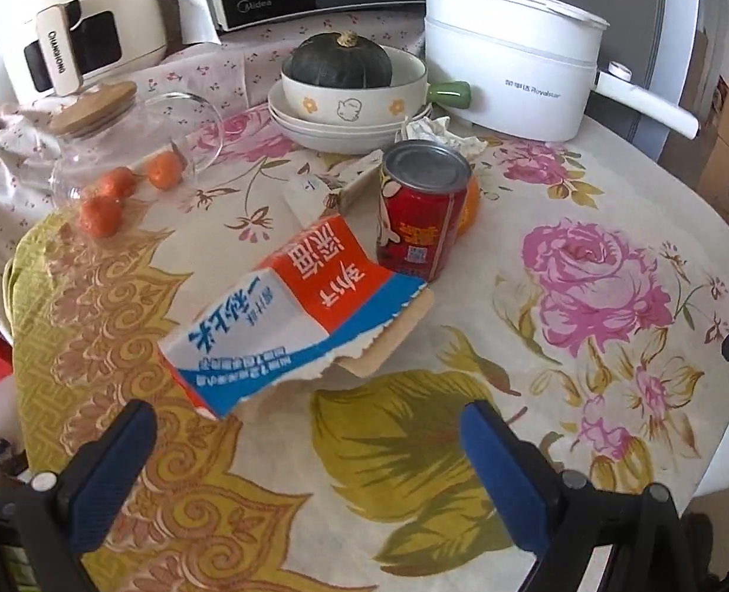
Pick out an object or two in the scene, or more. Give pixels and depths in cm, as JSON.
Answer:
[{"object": "torn carton", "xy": [300, 314], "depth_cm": 18.8}]

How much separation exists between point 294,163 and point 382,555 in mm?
330

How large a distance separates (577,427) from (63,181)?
420mm

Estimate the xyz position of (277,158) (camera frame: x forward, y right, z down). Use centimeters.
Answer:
(34.1, -8.4, -14.0)

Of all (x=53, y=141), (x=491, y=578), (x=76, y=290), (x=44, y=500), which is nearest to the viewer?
(x=44, y=500)

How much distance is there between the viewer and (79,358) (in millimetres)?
200

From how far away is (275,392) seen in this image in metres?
0.196

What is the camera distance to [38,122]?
266 mm

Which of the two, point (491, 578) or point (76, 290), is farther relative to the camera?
point (76, 290)

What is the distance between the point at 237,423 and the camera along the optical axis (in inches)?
7.26

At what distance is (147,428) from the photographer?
0.294 ft

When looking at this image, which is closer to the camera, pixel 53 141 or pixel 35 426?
pixel 35 426

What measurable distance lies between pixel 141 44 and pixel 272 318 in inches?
16.96

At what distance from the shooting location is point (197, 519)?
14.8 cm

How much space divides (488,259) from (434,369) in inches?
4.04

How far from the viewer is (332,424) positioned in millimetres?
187

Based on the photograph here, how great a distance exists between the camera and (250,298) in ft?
0.574

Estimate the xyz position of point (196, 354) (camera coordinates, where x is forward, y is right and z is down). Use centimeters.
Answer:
(15.9, -8.0, 2.8)
